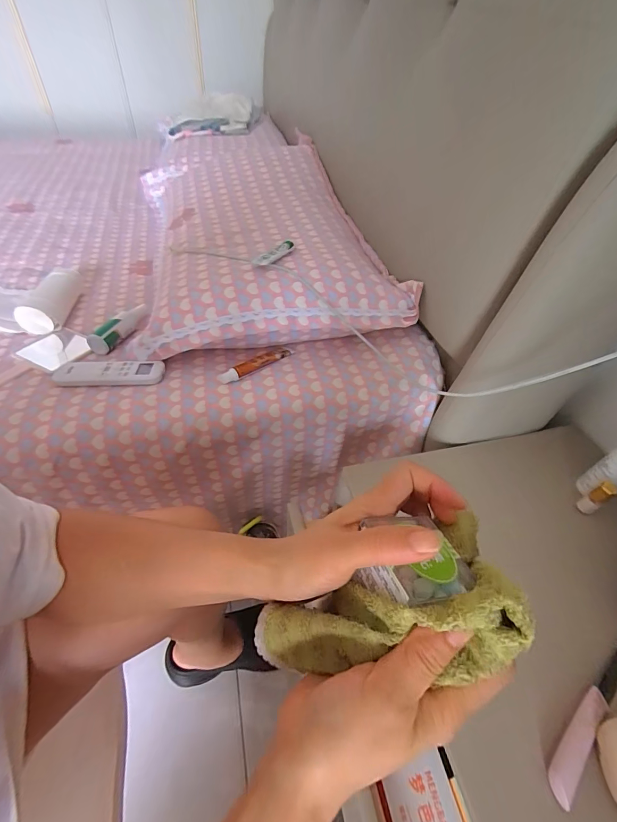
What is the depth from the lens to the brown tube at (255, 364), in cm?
51.6
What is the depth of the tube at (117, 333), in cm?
57.0
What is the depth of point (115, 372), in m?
0.49
